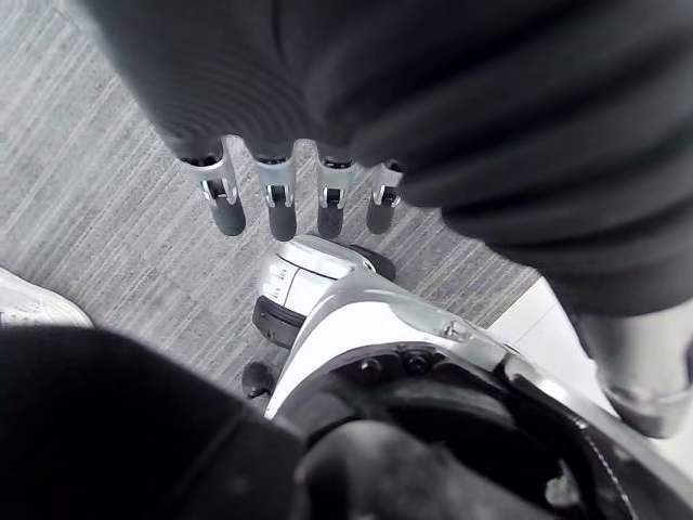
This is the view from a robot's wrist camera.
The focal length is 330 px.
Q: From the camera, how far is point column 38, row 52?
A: 0.486 m
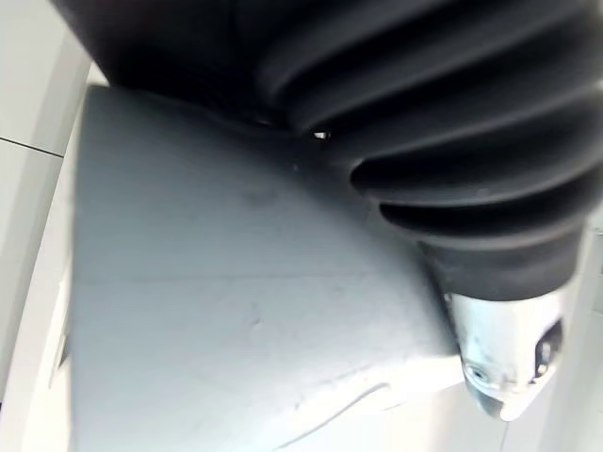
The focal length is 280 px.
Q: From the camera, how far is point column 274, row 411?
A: 0.065 m
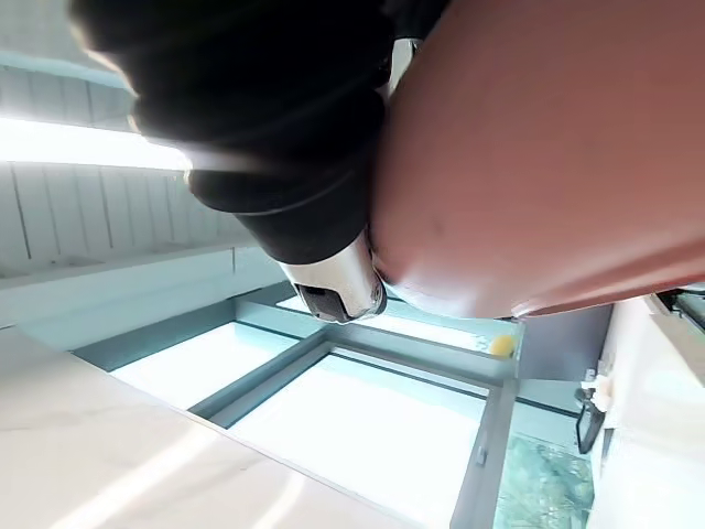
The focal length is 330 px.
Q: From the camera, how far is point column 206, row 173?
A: 0.063 m
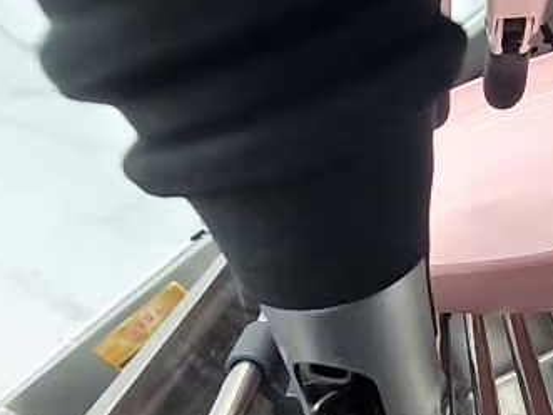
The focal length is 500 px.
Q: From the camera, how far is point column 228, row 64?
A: 0.053 m
